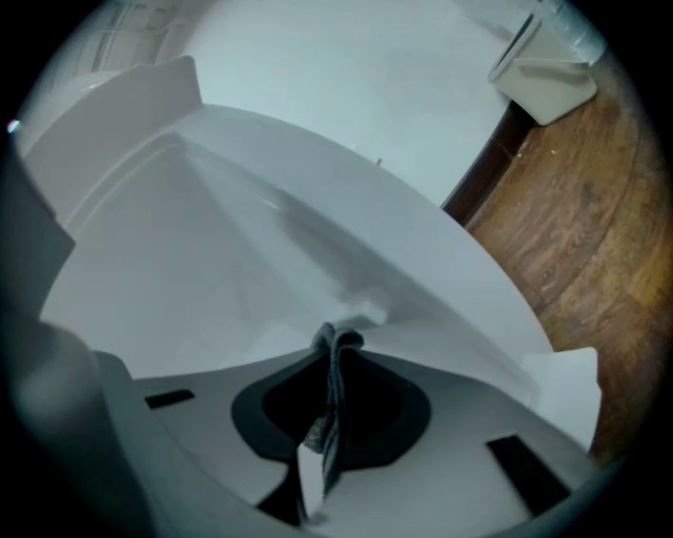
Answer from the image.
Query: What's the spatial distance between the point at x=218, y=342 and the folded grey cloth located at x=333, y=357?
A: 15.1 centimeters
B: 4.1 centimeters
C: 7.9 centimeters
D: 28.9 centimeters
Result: A: 15.1 centimeters
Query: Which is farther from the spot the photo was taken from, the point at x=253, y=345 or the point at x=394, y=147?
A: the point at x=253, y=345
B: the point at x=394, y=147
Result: B: the point at x=394, y=147
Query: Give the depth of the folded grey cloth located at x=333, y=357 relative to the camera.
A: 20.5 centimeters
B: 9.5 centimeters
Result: B: 9.5 centimeters
